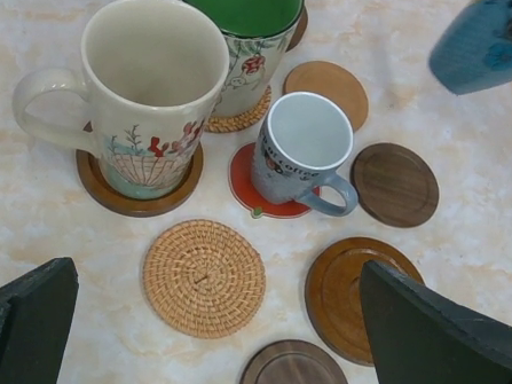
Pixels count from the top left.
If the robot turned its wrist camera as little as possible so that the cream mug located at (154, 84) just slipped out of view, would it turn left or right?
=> Right
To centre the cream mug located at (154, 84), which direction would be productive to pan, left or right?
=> Left
